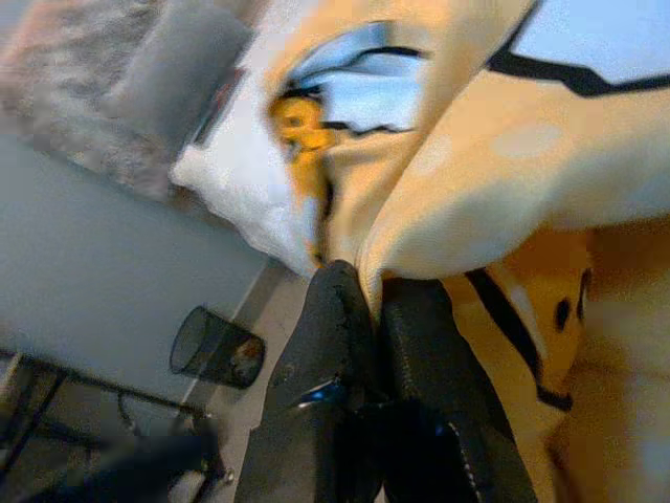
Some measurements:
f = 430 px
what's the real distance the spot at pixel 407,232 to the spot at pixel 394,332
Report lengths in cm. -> about 1.7 centimeters
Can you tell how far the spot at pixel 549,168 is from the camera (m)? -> about 0.065 meters
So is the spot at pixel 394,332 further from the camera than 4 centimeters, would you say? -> yes
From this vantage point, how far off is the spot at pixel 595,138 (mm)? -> about 65 millimeters
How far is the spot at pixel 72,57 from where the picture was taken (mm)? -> about 992 millimeters
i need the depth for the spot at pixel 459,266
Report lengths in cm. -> about 7.4 centimeters
